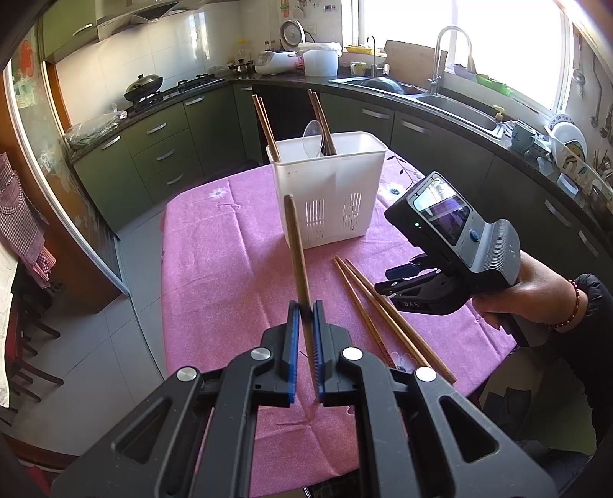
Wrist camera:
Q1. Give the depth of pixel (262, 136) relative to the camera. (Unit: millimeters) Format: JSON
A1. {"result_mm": 1530}

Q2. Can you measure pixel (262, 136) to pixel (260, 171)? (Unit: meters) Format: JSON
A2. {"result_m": 1.200}

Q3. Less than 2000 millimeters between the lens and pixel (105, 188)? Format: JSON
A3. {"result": true}

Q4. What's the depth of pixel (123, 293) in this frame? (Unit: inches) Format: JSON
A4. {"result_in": 44.3}

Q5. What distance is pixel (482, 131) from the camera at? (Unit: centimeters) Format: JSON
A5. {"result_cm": 54.5}

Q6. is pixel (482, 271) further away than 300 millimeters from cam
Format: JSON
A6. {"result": false}

